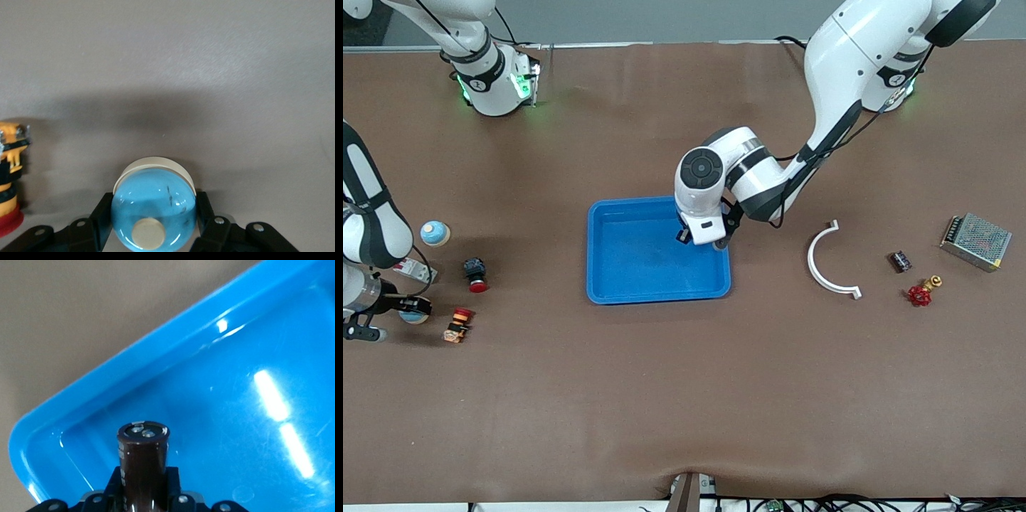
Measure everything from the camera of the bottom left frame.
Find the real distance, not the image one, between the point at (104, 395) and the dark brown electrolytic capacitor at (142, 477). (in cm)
5.9
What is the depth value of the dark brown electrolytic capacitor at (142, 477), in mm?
123
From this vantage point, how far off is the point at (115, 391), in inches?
6.5
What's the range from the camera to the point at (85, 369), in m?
0.177
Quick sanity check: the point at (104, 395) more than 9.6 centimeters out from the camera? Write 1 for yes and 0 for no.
1
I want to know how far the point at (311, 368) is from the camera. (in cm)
15.7
